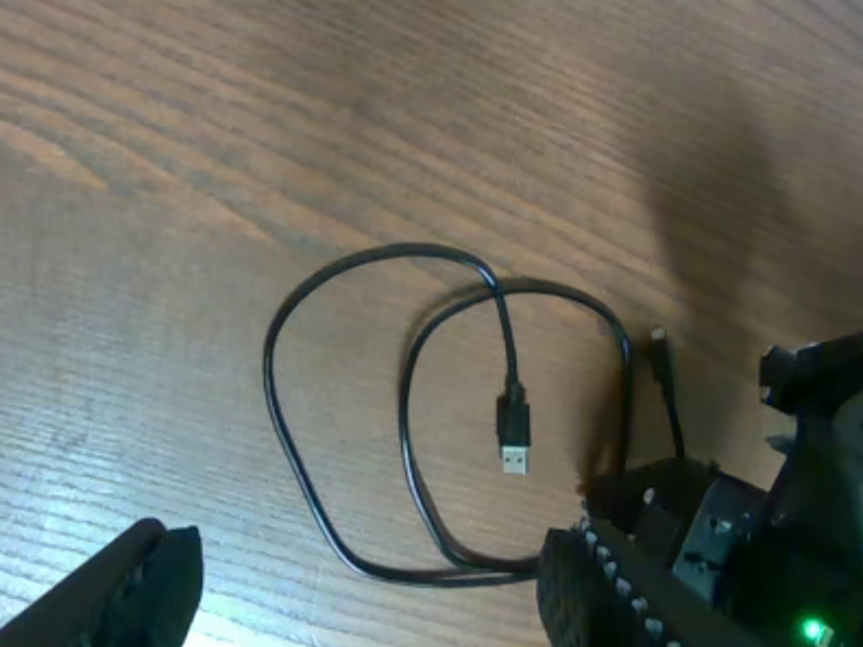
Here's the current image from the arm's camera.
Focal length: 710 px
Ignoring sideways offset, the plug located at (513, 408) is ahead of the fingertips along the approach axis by 0.22 meters.
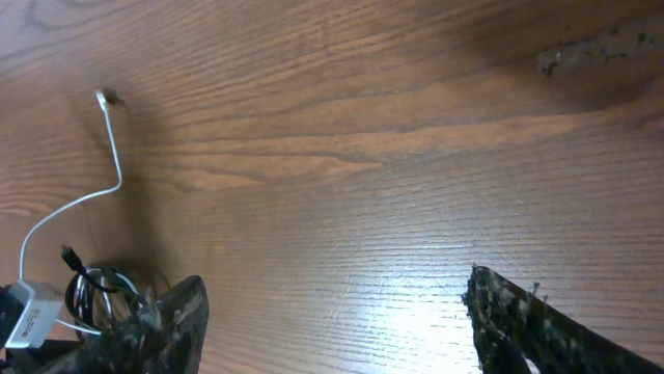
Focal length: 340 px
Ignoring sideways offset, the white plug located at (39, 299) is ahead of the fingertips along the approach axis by 0.12 meters.
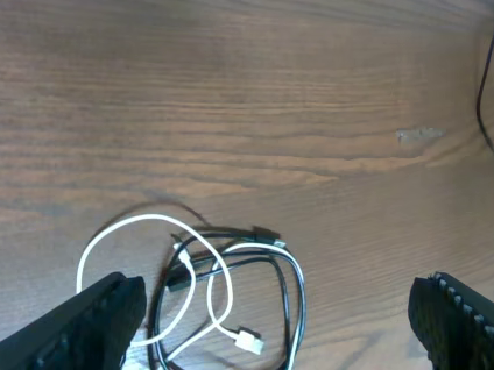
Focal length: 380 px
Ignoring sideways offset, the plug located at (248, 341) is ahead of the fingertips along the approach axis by 0.18 meters.
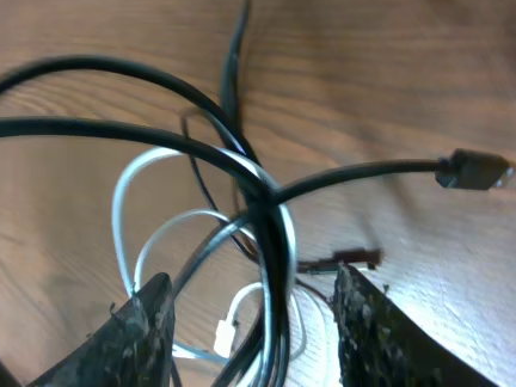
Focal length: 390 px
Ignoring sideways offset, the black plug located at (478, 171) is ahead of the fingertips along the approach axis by 0.12 meters.
